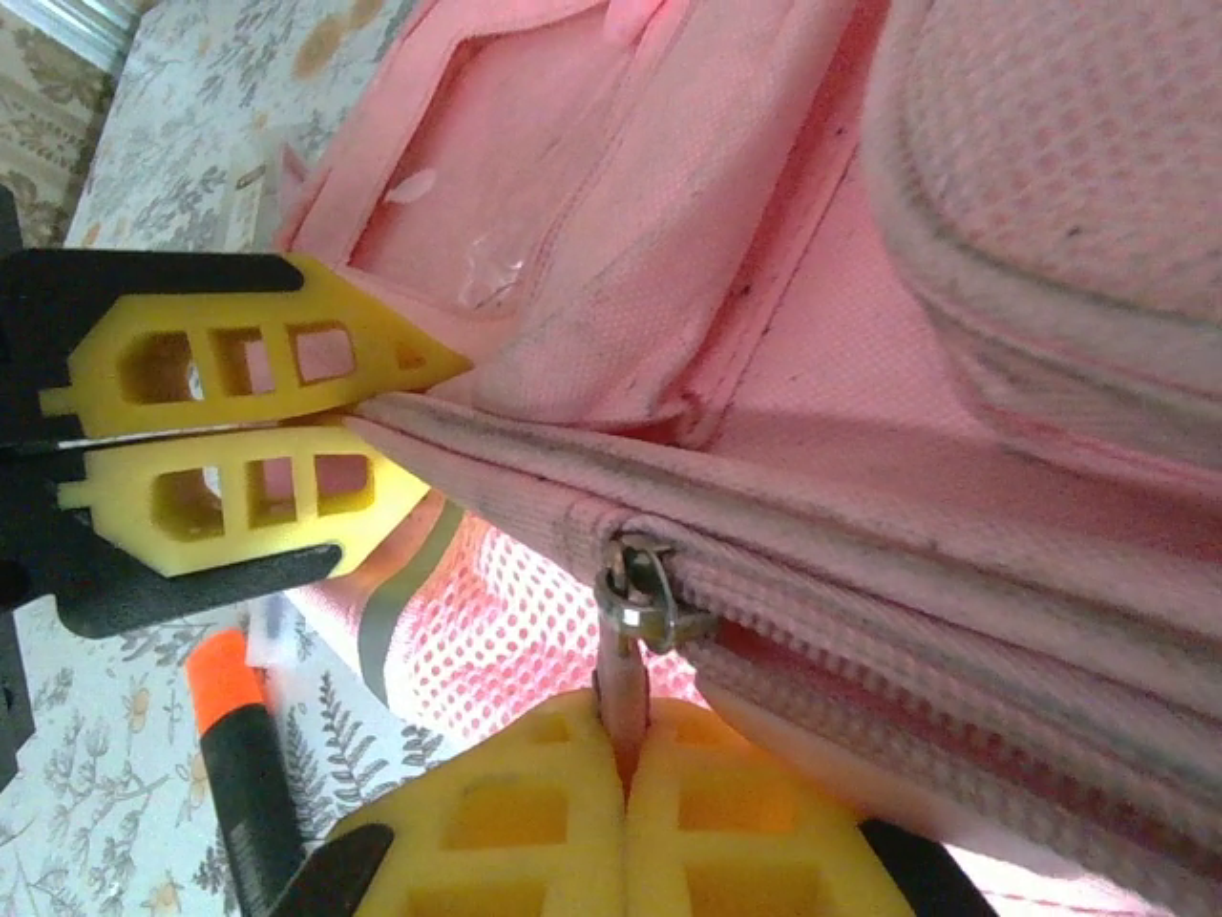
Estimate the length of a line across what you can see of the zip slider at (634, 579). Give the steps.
Real size: about 1.3 cm
Endpoints: (611, 541), (676, 646)
Size in pixels = sqrt((676 - 611)^2 + (646 - 541)^2) = 123 px
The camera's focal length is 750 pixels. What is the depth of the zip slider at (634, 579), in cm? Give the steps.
Depth = focal length * real size / size in pixels = 750 * 1.3 / 123 = 7.9 cm
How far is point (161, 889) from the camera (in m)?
0.27
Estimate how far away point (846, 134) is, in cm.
9.0
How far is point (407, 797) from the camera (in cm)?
6.8
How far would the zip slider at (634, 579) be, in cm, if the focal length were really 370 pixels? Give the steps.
Depth = focal length * real size / size in pixels = 370 * 1.3 / 123 = 3.9 cm
